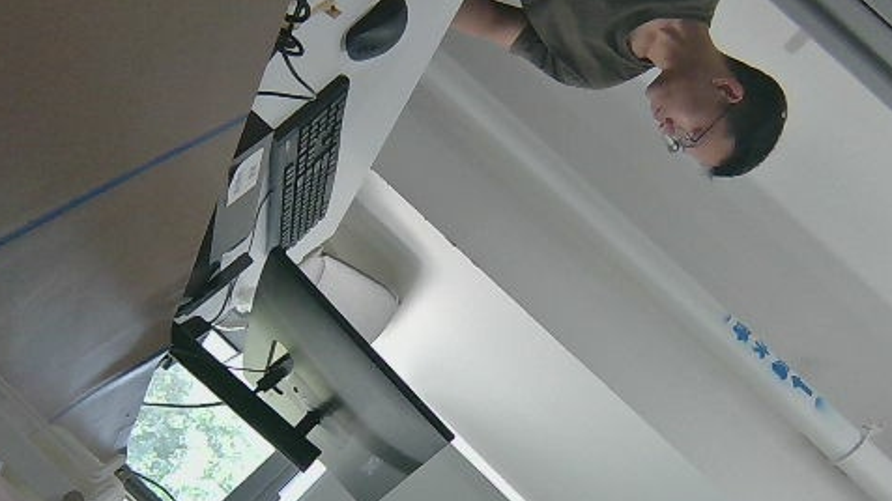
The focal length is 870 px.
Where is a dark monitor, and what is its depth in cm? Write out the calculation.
Position in the image: (326, 380)
Opposite edges: (253, 304), (408, 471)
Span in pixels = sqrt((408 - 253)^2 + (471 - 304)^2) = 228 px
Actual span ≈ 30.6 cm
Depth = focal length * actual span / span in pixels = 870 * 30.6 / 228 = 116.8 cm
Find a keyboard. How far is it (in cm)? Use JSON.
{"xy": [305, 146], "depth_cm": 124.0}
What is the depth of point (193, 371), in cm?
122.9
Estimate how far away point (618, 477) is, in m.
2.56
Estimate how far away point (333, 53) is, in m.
1.12
